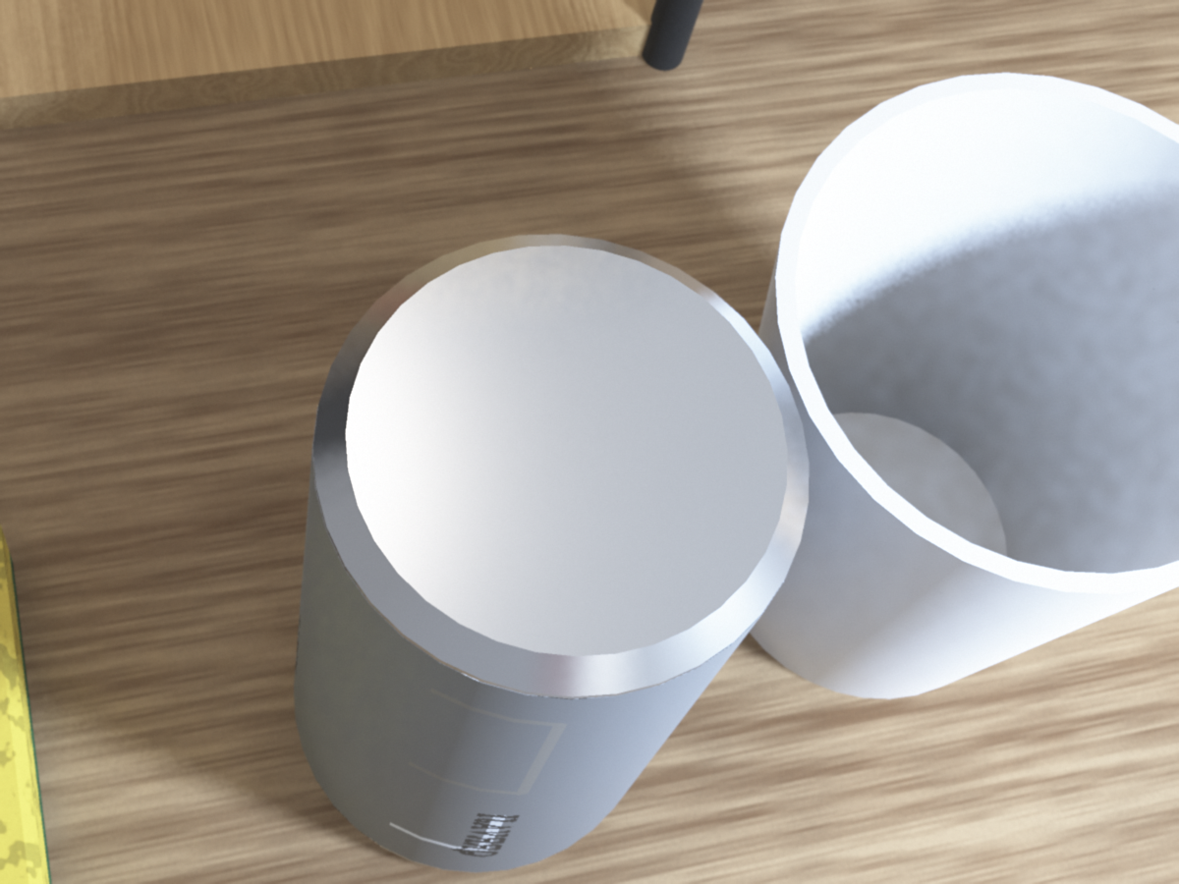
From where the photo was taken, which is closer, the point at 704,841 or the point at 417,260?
the point at 704,841

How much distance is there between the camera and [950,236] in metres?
0.345

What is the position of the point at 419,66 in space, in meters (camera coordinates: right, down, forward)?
(-0.036, -0.079, 0.409)

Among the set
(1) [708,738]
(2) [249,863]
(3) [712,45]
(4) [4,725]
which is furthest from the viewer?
(3) [712,45]

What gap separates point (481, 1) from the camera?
1.348 ft

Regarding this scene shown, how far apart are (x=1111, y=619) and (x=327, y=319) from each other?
16.8 cm

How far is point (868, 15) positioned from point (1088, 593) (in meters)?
0.201

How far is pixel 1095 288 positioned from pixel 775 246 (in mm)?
86

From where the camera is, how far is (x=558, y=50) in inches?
16.39

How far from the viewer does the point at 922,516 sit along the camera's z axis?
0.916 feet

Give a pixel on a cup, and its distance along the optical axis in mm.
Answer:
(978, 379), 377 mm

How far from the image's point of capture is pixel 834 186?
0.307 metres

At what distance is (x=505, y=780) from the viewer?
0.930 feet

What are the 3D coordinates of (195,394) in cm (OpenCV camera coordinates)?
(-7.7, -0.9, 37.8)

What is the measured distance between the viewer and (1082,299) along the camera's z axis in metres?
0.347

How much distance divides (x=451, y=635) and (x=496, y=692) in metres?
0.010

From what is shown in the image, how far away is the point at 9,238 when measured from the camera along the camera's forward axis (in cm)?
38.5

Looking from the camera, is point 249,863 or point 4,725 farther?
point 249,863
